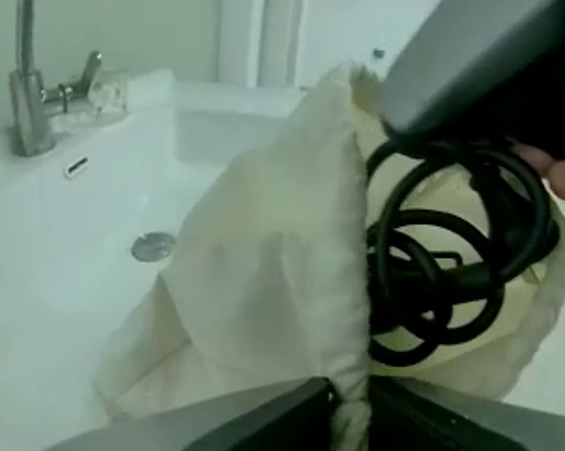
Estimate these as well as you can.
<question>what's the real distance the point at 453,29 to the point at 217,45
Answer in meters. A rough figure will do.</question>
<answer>approx 1.61 meters</answer>
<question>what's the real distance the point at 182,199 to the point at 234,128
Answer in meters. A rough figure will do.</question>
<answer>approx 0.19 meters</answer>
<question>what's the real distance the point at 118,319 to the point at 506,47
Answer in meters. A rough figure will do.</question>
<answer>approx 0.40 meters</answer>
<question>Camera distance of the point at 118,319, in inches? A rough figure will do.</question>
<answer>13 inches from the camera.</answer>
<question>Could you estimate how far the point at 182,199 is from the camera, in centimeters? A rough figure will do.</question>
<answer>Maybe 52 centimeters.</answer>
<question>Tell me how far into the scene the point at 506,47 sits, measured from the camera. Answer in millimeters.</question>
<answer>Depth: 47 millimeters.</answer>
